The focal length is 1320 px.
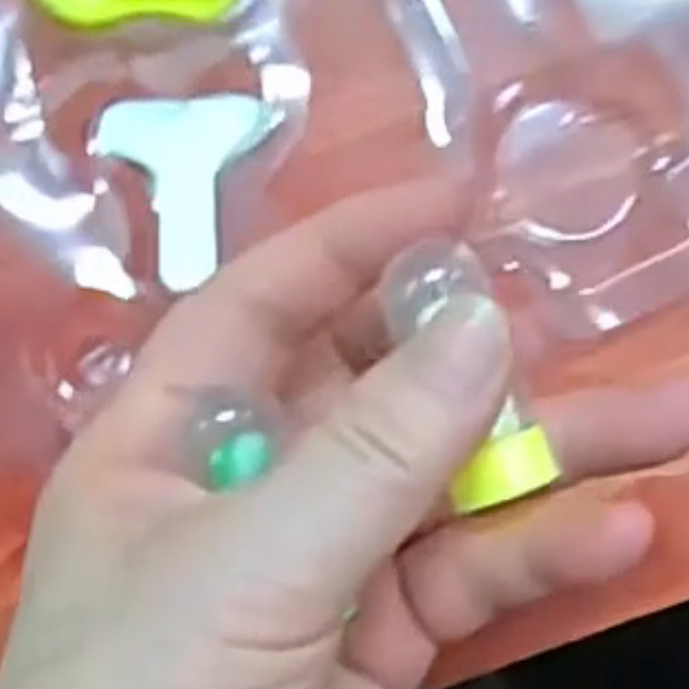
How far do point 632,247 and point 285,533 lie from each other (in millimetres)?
123

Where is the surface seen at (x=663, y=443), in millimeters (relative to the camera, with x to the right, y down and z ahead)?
(55, 17, 225)

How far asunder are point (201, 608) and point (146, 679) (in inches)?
0.47

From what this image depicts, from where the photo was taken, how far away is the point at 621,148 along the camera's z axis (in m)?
0.29

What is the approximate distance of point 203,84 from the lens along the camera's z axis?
0.30 metres

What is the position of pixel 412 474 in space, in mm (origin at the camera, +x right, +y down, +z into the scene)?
(10, 20, 198)

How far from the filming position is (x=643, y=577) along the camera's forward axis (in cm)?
28.1

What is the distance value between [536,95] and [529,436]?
9.8 centimetres

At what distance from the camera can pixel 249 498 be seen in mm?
199

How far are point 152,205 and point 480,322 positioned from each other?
0.370ft

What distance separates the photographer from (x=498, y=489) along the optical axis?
218mm

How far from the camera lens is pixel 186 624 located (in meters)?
0.19

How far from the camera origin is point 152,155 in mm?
297

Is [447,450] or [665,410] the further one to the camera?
[665,410]

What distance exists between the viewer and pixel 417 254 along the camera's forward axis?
0.22 meters

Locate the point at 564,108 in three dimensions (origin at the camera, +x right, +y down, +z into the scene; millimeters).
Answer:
(48, -52, 289)

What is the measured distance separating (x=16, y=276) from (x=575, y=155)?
0.13 m

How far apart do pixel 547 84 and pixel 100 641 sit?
0.16 meters

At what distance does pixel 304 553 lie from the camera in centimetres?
19.3
